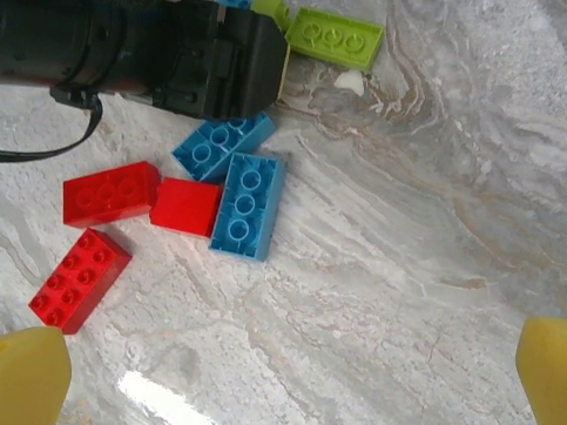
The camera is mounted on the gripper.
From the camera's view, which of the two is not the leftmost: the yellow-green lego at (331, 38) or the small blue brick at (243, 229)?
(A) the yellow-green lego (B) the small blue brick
A

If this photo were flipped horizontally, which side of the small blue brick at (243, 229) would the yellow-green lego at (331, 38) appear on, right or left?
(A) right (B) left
B

